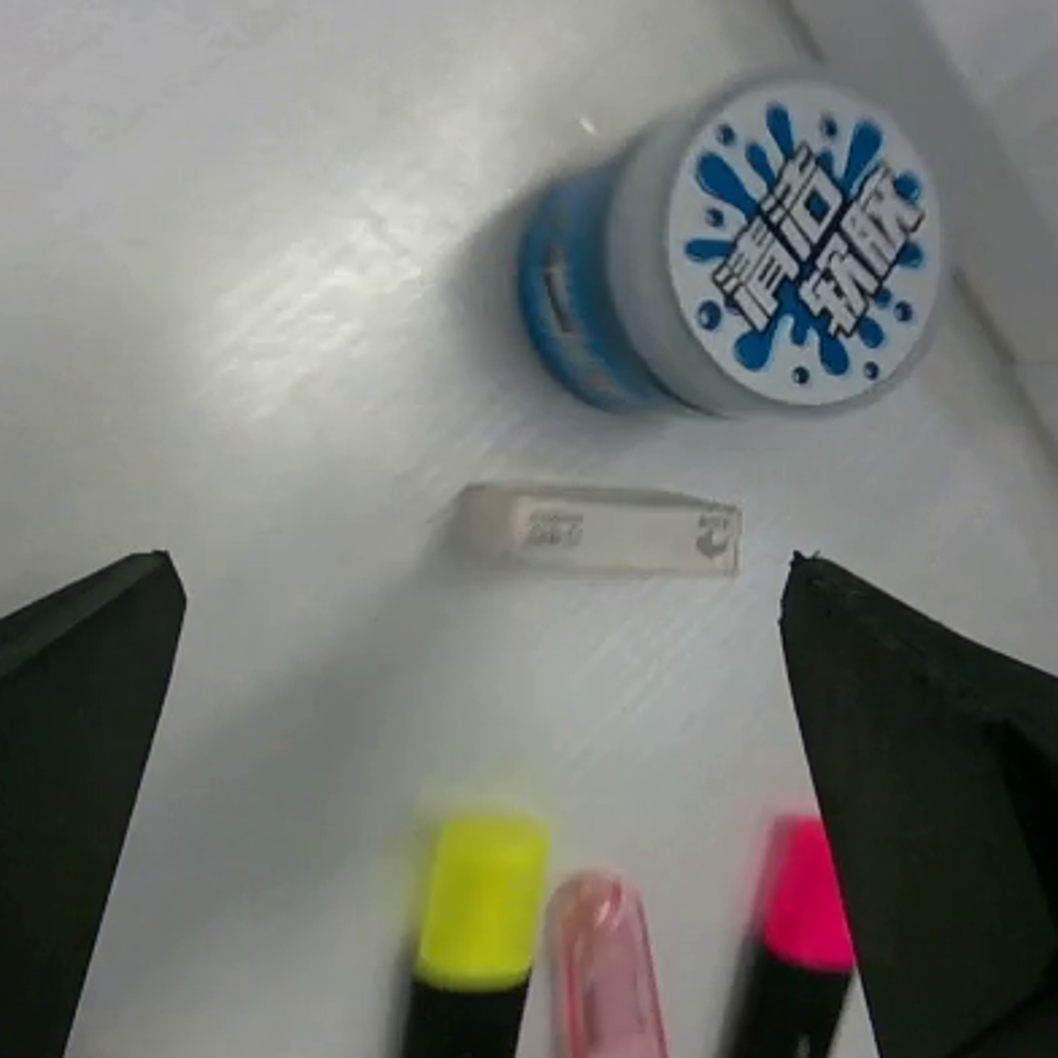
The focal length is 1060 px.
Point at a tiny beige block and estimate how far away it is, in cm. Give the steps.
Location: (600, 527)
Edge pixels: (452, 521), (740, 540)
Size in the image = √((740 - 452)² + (540 - 521)²) = 289 px
True size ≈ 6.4 cm
Depth = focal length × true size / size in the image = 1060 × 6.4 / 289 = 23.5 cm
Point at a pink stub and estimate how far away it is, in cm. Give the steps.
Location: (603, 1002)
Edge pixels: (551, 987), (656, 980)
Size in the image = √((656 - 551)² + (987 - 980)²) = 105 px
True size ≈ 2.5 cm
Depth = focal length × true size / size in the image = 1060 × 2.5 / 105 = 25.2 cm
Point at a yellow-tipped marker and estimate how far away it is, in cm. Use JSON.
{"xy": [468, 935], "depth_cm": 23.0}
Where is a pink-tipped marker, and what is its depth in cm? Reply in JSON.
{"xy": [800, 948], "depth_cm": 26.0}
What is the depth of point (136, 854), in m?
0.220
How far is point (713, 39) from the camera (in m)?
0.254
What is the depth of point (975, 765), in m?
0.087
